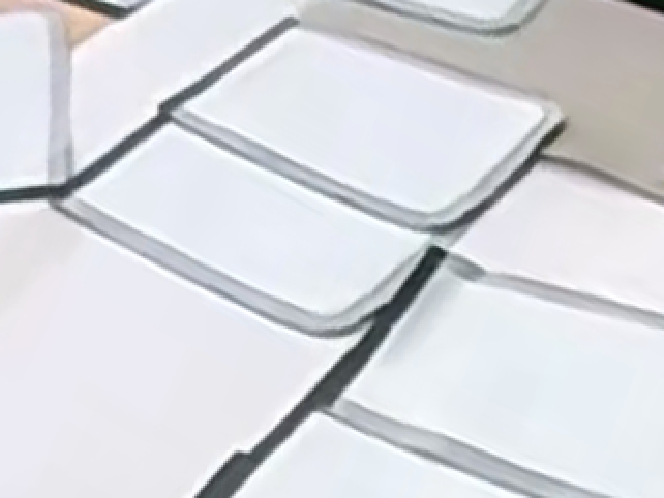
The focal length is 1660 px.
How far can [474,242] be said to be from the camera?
31.67 inches

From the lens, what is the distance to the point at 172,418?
2.346 ft

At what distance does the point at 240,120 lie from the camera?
2.921ft

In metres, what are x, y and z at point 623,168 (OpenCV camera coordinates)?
(0.147, -0.040, 0.857)

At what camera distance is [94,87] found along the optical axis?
915 millimetres

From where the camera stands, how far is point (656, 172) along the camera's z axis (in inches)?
33.65

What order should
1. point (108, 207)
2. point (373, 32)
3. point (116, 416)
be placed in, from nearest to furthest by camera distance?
point (116, 416)
point (108, 207)
point (373, 32)

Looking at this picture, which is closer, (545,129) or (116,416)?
(116,416)

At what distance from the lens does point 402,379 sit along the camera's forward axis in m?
0.73

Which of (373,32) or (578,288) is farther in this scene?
(373,32)

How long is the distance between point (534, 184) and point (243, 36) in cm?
20.9

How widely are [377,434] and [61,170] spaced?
0.26 m

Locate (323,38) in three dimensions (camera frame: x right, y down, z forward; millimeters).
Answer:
(-5, -119, 948)

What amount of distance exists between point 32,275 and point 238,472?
16.6 centimetres

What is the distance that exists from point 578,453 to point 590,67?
29.9 cm

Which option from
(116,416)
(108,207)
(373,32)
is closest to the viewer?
(116,416)

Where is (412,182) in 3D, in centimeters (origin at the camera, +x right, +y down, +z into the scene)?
(4.0, -3.3, 83.4)

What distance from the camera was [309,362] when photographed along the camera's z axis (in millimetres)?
741

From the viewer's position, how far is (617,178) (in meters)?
0.85

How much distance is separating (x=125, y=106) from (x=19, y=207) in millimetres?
99

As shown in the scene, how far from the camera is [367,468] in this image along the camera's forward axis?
68.9 cm

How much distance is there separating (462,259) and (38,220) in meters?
0.21
